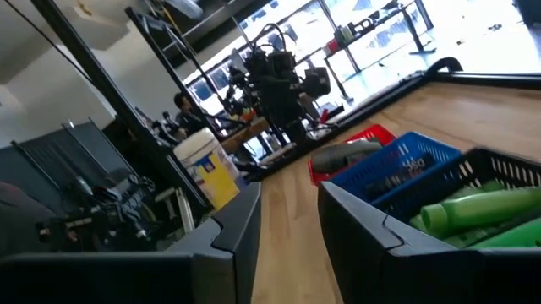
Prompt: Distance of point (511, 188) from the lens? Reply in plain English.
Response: 0.276m.

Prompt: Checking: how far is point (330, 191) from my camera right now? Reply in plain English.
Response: About 0.095m from the camera.

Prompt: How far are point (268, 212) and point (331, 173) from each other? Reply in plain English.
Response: ~0.192m

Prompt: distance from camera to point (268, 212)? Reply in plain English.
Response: 0.579m or so.

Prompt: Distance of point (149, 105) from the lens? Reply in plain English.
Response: Roughly 3.565m from the viewpoint.

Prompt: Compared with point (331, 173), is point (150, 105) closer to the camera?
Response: no

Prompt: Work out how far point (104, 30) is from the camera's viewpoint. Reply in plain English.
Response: Its depth is about 3.388m.

